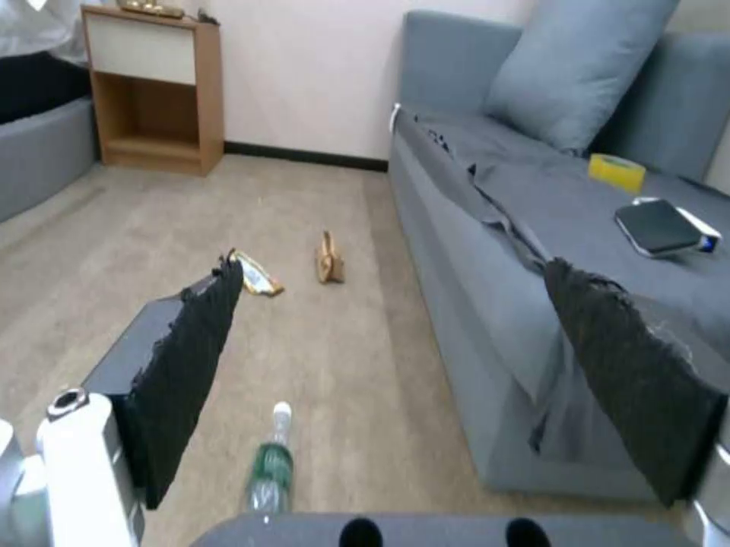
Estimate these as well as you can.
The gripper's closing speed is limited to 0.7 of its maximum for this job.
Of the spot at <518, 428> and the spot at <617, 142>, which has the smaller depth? The spot at <518, 428>
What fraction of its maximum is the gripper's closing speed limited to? 0.7 of its maximum
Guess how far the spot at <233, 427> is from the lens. 25.4 inches
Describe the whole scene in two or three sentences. A gripper with dark, frayed pads reaches into a room with a beige floor, where a clear and green bottle and a couple of crumpled, wrapper-like items are lying. On the right is a blue-grey sofa with a large cushion, a yellow roll and a dark flat item on it. A small wooden cabinet with a pale drawer front stands against the wall at the back left.
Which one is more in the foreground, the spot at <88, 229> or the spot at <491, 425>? The spot at <491, 425>
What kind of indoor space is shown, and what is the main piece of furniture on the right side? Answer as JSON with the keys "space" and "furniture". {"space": "living room", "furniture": "sofa"}
